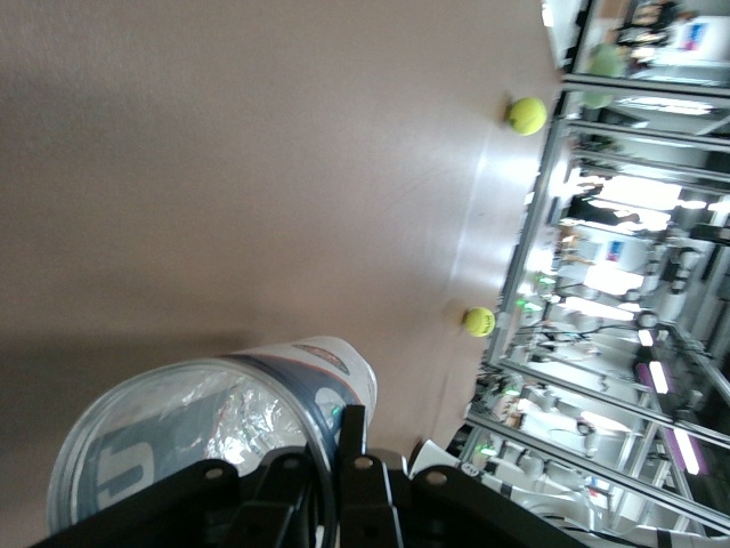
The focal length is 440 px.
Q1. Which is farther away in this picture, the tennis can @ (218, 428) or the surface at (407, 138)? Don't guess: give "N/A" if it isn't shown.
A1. The surface at (407, 138)

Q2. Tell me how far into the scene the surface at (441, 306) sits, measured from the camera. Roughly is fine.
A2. ~83 cm

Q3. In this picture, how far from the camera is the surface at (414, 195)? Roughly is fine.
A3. ~53 cm

